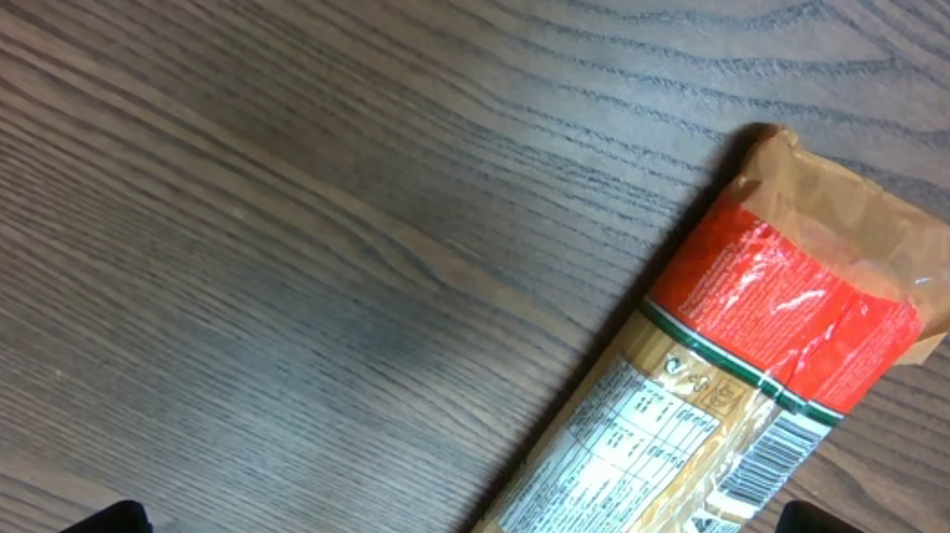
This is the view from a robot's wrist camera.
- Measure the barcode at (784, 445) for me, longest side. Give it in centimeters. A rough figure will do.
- approx. 4cm
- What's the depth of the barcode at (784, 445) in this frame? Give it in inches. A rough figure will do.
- approx. 8in
